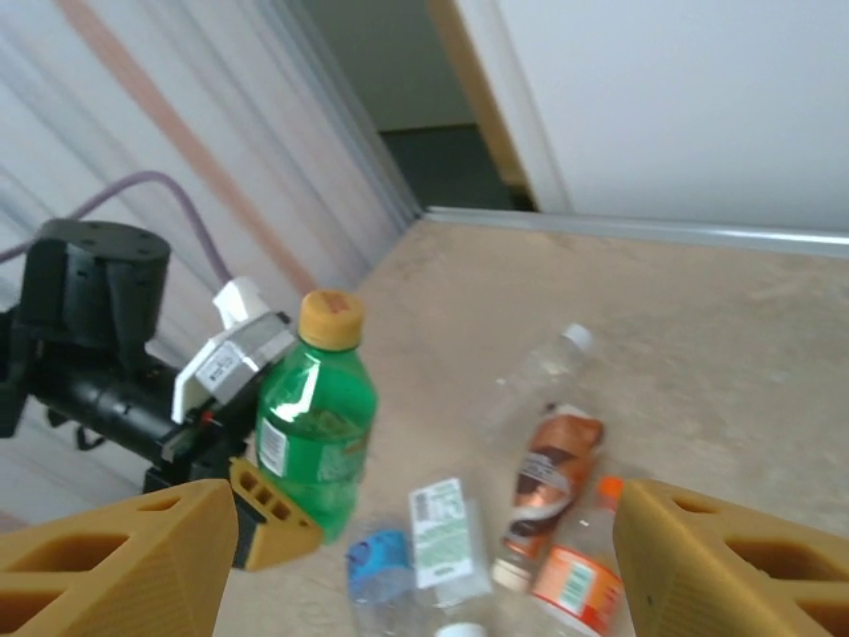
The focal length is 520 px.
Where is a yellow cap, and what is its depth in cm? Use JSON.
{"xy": [332, 312], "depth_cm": 24.4}
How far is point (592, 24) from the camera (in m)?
0.605
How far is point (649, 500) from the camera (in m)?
0.081
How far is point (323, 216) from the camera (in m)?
0.910
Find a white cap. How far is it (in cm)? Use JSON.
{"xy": [514, 577], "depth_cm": 42.8}
